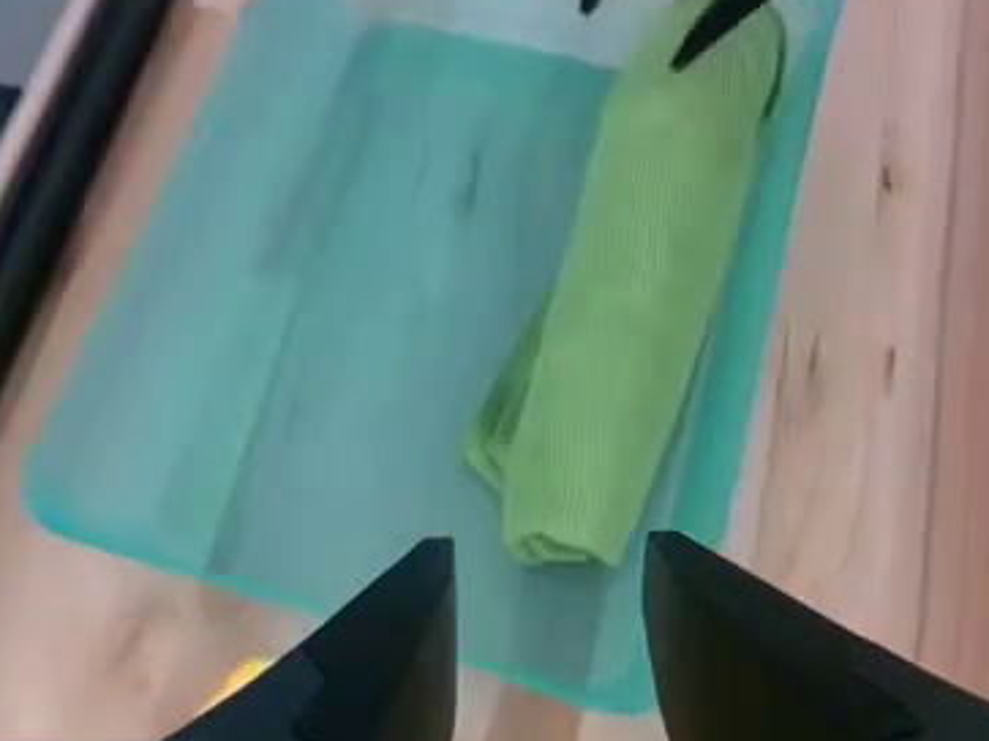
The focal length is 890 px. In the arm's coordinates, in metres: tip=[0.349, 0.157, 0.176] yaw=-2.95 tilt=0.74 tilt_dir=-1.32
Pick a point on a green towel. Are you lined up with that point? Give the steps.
Green towel: pixel (633, 330)
Going straight down, the gripper lands at: (530, 699)
Error right in the picture ≈ 0.034 m
Error up in the picture ≈ 0.100 m
Picture right, in the arm's axes = (cos(yaw), sin(yaw)) = (cos(-2.95), sin(-2.95)) = (-0.982, -0.190)
Picture up, in the arm's axes = (-sin(yaw), cos(yaw)) = (0.190, -0.982)
Move = error right * picture right + error up * picture up = 0.034 * (-0.982, -0.190) + 0.100 * (0.190, -0.982) = (-0.014, -0.105) m
Target = tip + move = (0.349, 0.157) + (-0.014, -0.105) = (0.335, 0.052) m
Length of the move = sqrt((-0.014)^2 + (-0.105)^2) = 0.106 m
Lined up (within 0.02 m)? 0.106 >= 0.02, so no
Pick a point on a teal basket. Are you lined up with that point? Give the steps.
Teal basket: pixel (265, 388)
Going straight down, the gripper lands at: (530, 699)
Error right in the picture ≈ -0.090 m
Error up in the picture ≈ 0.106 m
Picture right, in the arm's axes = (cos(yaw), sin(yaw)) = (cos(-2.95), sin(-2.95)) = (-0.982, -0.190)
Picture up, in the arm's axes = (-sin(yaw), cos(yaw)) = (0.190, -0.982)
Move = error right * picture right + error up * picture up = -0.090 * (-0.982, -0.190) + 0.106 * (0.190, -0.982) = (0.109, -0.087) m
Target = tip + move = (0.349, 0.157) + (0.109, -0.087) = (0.458, 0.070) m
Length of the move = sqrt(0.109^2 + (-0.087)^2) = 0.139 m
Lined up (within 0.02 m)? 0.139 >= 0.02, so no
